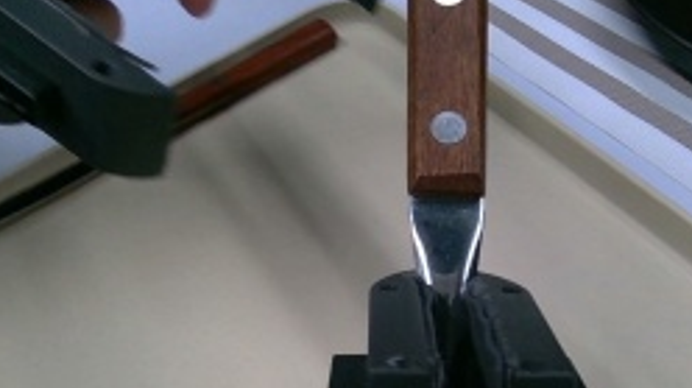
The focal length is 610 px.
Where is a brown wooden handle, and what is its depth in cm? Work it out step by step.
Position in the image: (447, 29)
Endpoints: (408, 69), (484, 69)
Apparent size = 484 - 408 = 76 px
Actual size ≈ 1.1 cm
Distance = focal length × actual size / apparent size = 610 × 1.1 / 76 = 8.8 cm
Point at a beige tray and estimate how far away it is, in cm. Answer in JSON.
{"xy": [90, 355], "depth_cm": 22.1}
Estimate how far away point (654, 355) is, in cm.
18.4
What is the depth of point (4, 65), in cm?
11.5
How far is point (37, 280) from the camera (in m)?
0.246
